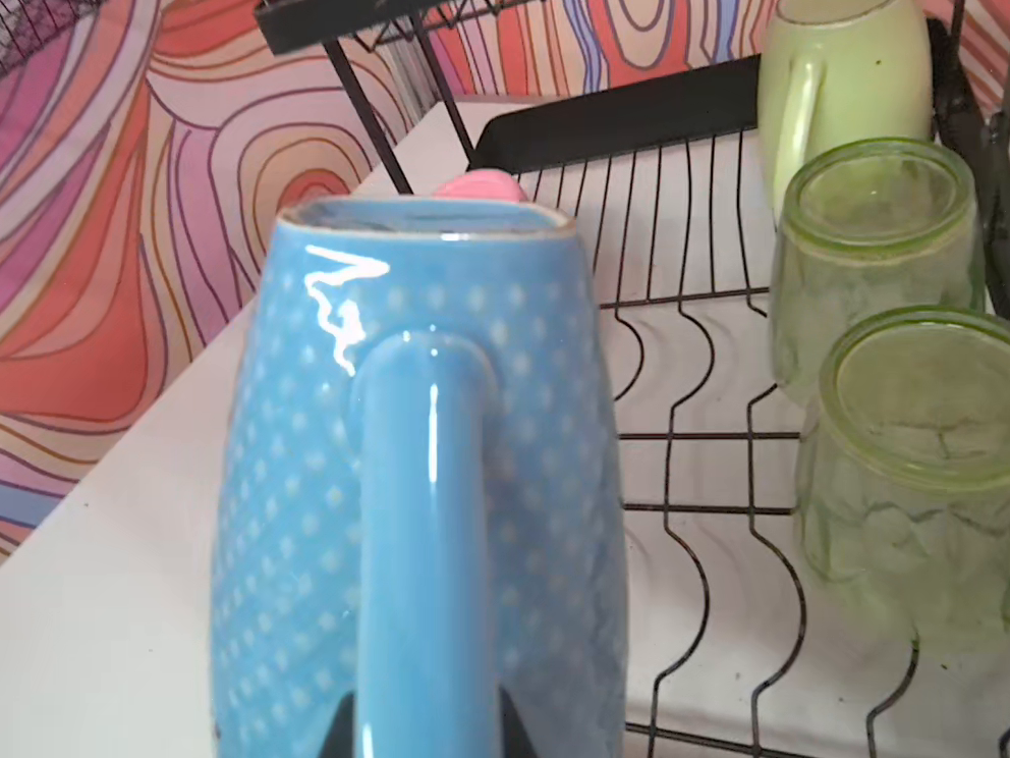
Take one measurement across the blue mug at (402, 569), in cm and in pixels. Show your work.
Actual size ~ 6.5 cm
Edge pixels: (213, 569), (624, 569)
Apparent size = 624 - 213 = 411 px
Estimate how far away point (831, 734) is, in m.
0.242
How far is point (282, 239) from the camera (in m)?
0.101
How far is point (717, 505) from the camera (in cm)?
30.6
